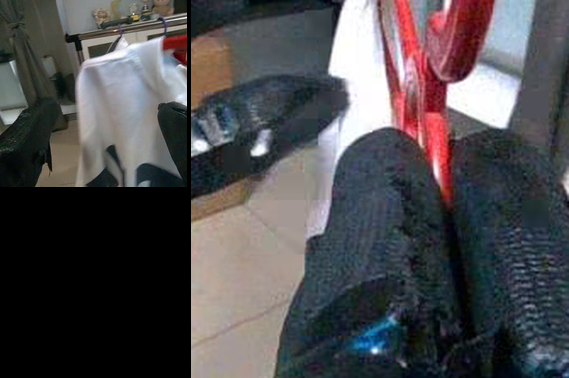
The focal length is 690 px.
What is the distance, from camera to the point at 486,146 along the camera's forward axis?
3.41 inches

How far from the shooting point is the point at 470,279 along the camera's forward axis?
0.070m

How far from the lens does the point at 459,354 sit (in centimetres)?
6.2

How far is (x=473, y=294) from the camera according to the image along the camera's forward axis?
68 mm

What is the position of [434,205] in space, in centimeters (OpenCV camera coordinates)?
(0.6, 0.2, 7.7)

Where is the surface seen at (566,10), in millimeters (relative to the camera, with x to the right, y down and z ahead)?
(374, -359, 1343)

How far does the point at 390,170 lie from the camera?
0.258 ft

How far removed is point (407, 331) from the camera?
60mm

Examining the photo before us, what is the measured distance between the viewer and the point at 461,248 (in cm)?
7.5

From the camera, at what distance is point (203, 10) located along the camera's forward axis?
235mm

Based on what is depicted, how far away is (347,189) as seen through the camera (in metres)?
0.078

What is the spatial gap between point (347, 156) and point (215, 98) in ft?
0.358

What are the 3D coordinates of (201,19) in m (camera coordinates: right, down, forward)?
(-0.063, -0.060, 0.236)
